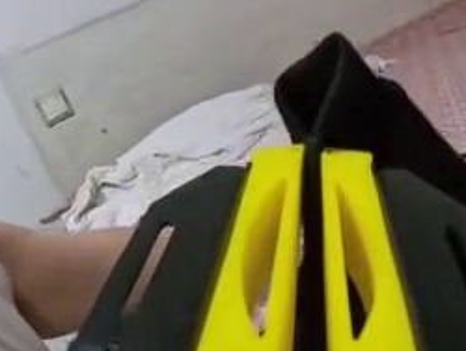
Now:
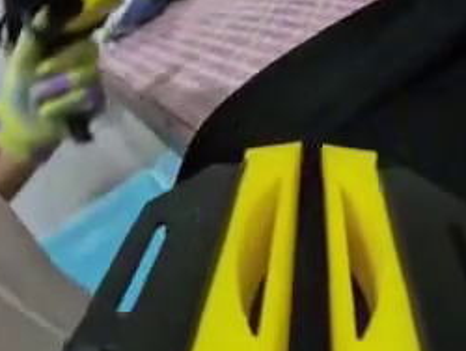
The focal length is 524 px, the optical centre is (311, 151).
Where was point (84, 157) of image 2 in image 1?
hidden
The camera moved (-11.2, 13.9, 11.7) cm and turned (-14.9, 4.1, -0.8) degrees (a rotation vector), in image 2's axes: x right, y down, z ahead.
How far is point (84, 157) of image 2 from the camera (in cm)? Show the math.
In image 1: hidden, so can't triangulate
Depth by eye ≈ 142.6 cm
